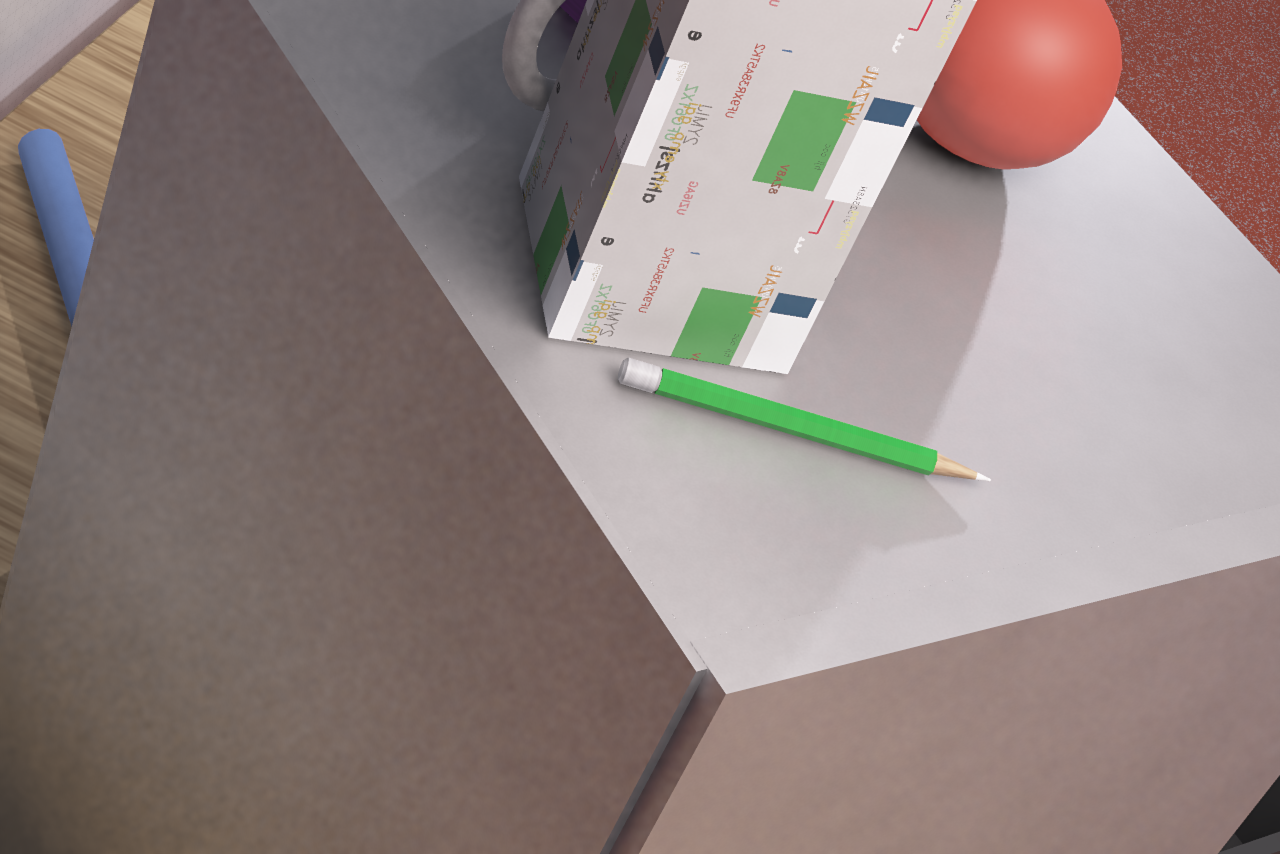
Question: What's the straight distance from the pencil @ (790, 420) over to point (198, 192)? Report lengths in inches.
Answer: 9.0in.

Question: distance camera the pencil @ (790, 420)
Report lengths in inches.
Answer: 27.9in.

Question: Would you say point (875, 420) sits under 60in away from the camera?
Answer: Yes.

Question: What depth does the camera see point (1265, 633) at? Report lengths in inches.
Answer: 31.0in.

